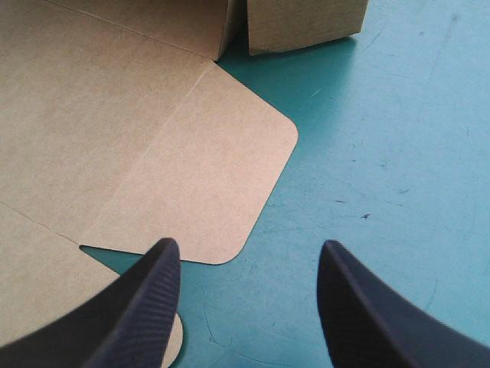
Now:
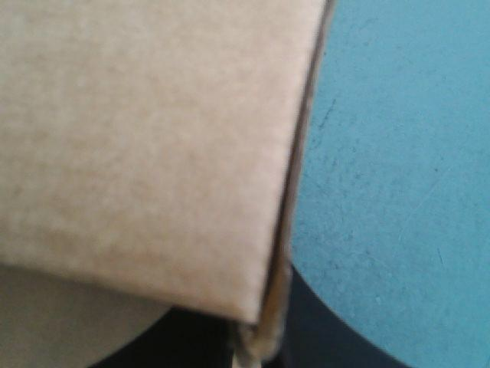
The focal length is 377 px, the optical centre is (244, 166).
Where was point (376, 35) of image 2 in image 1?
out of view
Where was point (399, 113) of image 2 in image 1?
out of view
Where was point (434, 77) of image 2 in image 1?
out of view
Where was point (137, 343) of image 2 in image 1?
on the gripper
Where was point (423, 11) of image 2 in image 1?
out of view
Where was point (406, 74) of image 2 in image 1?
out of view
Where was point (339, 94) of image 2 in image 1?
out of view
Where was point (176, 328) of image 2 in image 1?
on the gripper
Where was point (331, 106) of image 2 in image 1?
out of view
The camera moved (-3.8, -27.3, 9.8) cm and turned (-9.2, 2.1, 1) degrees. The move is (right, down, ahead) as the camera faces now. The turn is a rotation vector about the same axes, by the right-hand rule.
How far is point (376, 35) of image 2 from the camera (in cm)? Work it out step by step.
Match in image 1: out of view, so can't triangulate
Estimated depth ≈ 28.2 cm
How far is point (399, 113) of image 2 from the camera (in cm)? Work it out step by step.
Match in image 1: out of view, so can't triangulate
Estimated depth ≈ 26.2 cm
